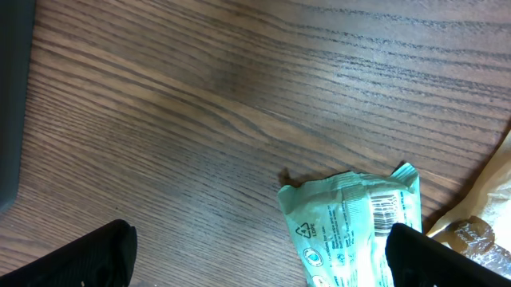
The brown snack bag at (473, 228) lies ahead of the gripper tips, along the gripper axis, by 1.5 in.
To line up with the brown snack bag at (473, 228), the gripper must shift right.
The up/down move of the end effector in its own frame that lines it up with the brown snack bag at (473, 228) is 1.3 in down.
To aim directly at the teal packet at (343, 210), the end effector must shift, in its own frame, down.
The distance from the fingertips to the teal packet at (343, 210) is 2.8 in.
